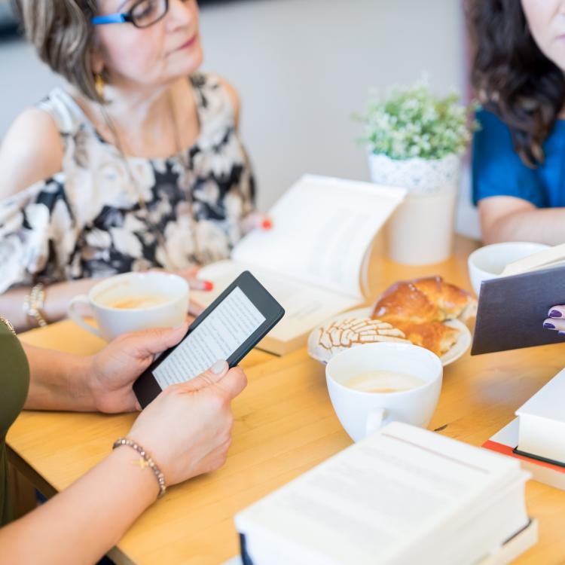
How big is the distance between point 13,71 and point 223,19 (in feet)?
2.27

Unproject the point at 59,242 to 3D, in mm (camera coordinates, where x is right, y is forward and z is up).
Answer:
(-424, 1438, 75)

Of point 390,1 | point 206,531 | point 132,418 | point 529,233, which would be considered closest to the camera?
point 206,531

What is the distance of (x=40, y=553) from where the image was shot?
0.67 m

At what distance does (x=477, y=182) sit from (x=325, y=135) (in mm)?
1367

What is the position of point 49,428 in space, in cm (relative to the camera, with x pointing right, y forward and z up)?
(-29, 94, -18)

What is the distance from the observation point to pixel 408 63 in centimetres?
295

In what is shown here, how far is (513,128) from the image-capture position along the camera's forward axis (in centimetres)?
149

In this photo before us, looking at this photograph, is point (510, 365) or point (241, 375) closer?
point (241, 375)

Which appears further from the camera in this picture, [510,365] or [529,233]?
[529,233]

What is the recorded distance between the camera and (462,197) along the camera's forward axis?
11.9 ft

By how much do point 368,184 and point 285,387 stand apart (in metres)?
0.49

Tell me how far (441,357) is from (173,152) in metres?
0.88

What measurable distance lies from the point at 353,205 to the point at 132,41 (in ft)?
1.69

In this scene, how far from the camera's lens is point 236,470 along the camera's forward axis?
2.66 feet

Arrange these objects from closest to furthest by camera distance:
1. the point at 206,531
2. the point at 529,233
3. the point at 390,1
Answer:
the point at 206,531, the point at 529,233, the point at 390,1

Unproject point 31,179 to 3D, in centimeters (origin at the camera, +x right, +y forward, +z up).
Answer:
(-46, 138, 19)

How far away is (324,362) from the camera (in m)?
0.97

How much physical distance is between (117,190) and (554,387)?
1.00 meters

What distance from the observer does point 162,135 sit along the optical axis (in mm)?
1611

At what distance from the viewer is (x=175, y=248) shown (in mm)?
1608

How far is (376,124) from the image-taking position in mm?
1316

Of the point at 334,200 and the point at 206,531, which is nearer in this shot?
the point at 206,531
